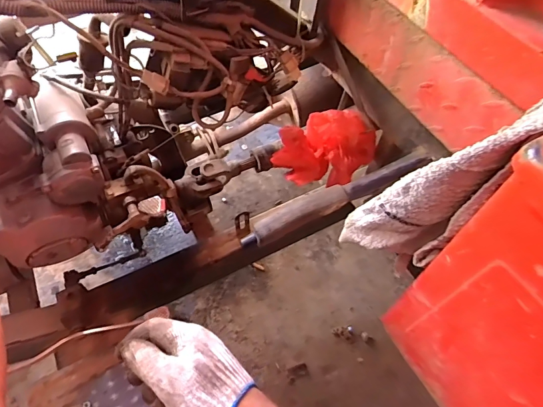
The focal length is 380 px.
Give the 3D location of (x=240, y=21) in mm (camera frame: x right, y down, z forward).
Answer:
(-44, -248, 502)

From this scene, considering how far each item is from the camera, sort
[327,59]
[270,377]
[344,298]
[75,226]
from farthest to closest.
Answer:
[344,298]
[270,377]
[327,59]
[75,226]

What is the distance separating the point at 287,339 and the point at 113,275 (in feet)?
1.517

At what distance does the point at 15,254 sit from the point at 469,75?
62.4cm

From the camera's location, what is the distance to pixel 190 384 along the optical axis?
339 mm

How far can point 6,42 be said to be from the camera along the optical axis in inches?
17.50

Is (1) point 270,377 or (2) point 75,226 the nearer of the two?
(2) point 75,226

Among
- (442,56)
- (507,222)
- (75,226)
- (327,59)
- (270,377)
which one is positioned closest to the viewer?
(507,222)

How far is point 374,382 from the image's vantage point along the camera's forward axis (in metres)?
0.937

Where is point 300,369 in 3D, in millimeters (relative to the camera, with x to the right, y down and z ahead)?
(63, 379, 913)

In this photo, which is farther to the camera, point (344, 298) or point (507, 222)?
point (344, 298)

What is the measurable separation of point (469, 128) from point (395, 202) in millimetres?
205

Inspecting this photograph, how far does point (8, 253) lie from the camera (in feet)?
1.663

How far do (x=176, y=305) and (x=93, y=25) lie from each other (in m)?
0.691

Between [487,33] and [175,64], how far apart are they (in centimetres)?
34.6

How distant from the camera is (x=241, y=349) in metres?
0.920

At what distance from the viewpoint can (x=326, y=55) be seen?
660mm

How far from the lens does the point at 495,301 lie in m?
0.295

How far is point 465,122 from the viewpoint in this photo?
18.64 inches

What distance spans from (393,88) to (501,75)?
17.7 cm

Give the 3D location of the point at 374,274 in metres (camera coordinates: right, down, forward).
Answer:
(0.268, 0.185, 1.061)

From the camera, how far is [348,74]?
0.646 metres

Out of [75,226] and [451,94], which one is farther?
[75,226]
